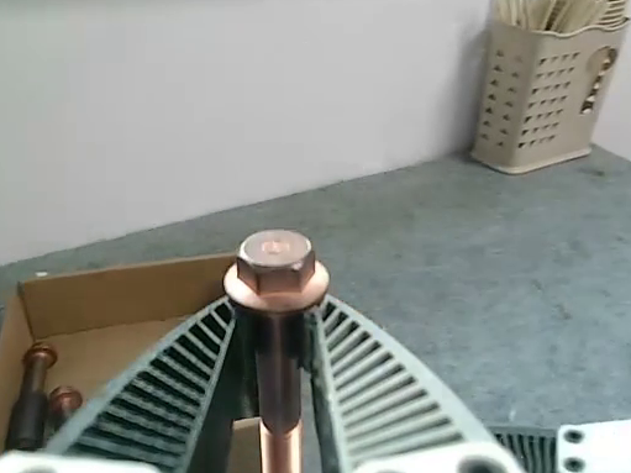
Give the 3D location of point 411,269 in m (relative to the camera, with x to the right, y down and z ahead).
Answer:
(0.081, 0.028, 0.479)

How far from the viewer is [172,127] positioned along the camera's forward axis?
0.481 m

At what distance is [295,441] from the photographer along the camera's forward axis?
135 millimetres

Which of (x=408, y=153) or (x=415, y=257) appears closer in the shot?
(x=415, y=257)

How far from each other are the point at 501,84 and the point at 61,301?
1.630 feet

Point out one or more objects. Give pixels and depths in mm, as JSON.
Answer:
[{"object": "white wall", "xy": [137, 87], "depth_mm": 447}, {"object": "copper bolt", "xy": [278, 383], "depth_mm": 121}, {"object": "beige perforated basket", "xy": [550, 78], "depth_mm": 596}]

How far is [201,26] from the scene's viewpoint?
0.450 m

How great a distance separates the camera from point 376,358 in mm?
102

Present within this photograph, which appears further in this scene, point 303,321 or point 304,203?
point 304,203

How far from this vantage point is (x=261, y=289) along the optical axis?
4.29 inches

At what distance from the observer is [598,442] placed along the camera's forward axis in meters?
0.161

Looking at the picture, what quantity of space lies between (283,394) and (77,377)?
0.929 ft

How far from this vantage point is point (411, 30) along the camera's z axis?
562 millimetres

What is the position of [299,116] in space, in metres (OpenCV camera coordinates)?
(-0.016, -0.118, 0.544)

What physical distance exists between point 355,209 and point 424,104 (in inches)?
6.09

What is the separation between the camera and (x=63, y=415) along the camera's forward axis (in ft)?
1.040

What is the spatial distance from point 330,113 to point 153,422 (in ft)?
1.632

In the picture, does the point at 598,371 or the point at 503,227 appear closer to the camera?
the point at 598,371
